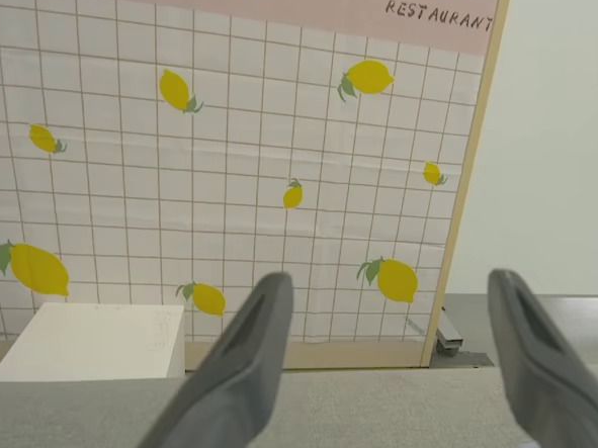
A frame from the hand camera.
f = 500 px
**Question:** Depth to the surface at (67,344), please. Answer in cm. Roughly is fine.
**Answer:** approximately 77 centimeters

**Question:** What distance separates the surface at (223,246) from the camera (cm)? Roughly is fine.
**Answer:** approximately 85 centimeters

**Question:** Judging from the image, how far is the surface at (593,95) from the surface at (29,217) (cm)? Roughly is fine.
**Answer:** approximately 109 centimeters

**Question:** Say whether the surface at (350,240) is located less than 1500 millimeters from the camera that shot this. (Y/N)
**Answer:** Y

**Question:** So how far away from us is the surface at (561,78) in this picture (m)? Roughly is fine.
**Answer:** approximately 0.98 meters

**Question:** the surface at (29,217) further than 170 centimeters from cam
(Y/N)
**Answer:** N

